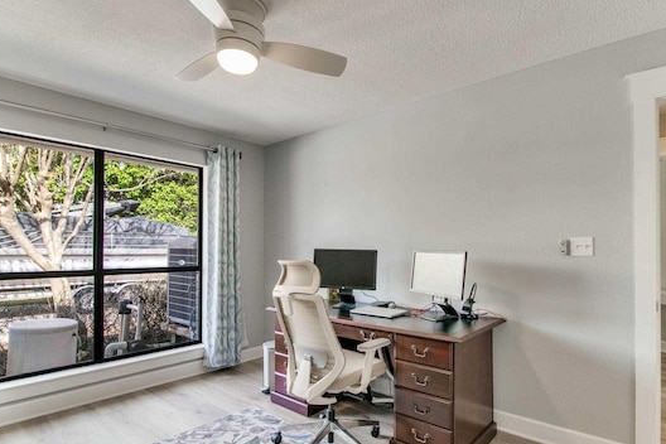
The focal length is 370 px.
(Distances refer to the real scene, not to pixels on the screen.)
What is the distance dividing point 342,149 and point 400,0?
1.86m

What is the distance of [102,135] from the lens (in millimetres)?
3196

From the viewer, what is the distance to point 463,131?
278 cm

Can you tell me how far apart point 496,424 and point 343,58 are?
99.8 inches

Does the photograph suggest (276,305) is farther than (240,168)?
No

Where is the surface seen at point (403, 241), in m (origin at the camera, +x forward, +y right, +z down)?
(3.09, 0.60, 0.17)

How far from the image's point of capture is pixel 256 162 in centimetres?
440

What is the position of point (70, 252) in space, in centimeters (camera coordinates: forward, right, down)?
(314, -220, 27)

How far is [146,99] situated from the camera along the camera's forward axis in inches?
123

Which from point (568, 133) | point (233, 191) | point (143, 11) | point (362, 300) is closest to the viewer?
point (143, 11)

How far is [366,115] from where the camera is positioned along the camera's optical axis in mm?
3418

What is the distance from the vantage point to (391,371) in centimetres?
242

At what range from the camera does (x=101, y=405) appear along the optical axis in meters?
2.93

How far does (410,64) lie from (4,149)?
311cm

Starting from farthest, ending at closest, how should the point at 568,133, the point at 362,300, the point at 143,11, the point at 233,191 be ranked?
the point at 233,191
the point at 362,300
the point at 568,133
the point at 143,11

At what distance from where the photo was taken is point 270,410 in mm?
2816

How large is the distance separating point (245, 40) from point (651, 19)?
2128mm

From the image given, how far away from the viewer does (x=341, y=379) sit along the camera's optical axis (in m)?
2.08

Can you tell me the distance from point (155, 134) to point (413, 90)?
2.38 m

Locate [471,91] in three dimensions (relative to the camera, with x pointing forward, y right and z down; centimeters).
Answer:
(276, 104, -97)

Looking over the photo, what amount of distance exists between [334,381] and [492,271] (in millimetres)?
1356

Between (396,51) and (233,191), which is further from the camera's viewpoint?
(233,191)

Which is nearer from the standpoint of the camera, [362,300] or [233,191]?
[362,300]
